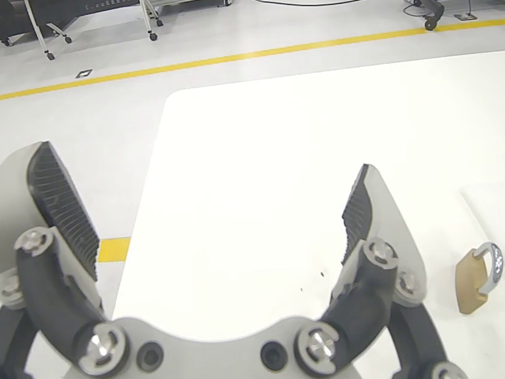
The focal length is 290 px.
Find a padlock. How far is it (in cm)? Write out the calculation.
Pixel: (477, 281)
Edge pixels: (478, 248), (478, 308)
Span in the image = 308 - 248 = 60 px
Actual span ≈ 4.7 cm
Distance from the camera = focal length × actual span / span in the image = 290 × 4.7 / 60 = 22.7 cm
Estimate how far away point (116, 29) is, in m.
3.010
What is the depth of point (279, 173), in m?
0.370
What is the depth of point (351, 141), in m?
0.389
